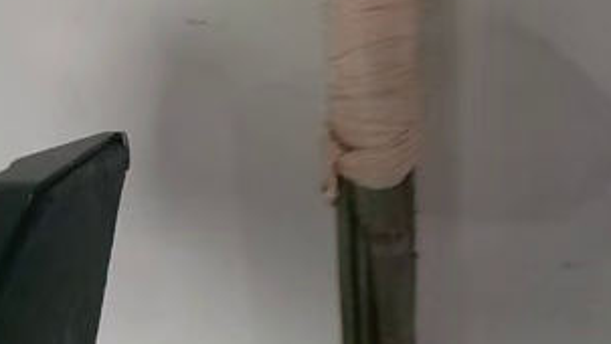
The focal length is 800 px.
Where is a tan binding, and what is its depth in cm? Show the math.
Location: (373, 79)
Opposite edges: (328, 88), (421, 88)
Size in pixels = 421 − 328 = 93 px
Real size ≈ 1.3 cm
Depth = focal length × real size / size in pixels = 800 × 1.3 / 93 = 11.2 cm
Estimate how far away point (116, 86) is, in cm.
12.7
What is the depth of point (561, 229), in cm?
12.1
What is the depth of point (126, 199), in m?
0.126
